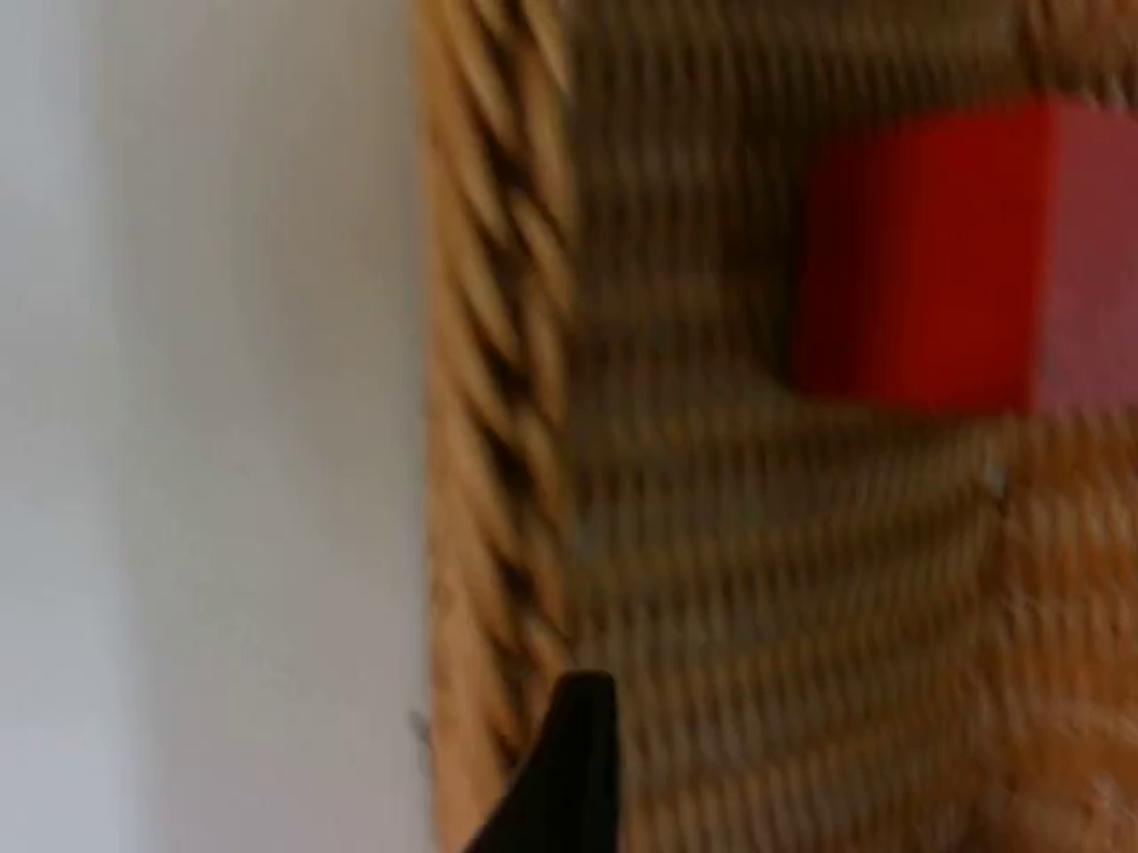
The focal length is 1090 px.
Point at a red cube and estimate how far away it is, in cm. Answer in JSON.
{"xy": [969, 283], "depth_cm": 16.7}
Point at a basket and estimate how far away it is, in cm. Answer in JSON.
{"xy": [859, 621], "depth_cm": 23.9}
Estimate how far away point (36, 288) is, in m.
0.16
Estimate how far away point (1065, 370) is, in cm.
16.6
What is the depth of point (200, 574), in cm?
17.2
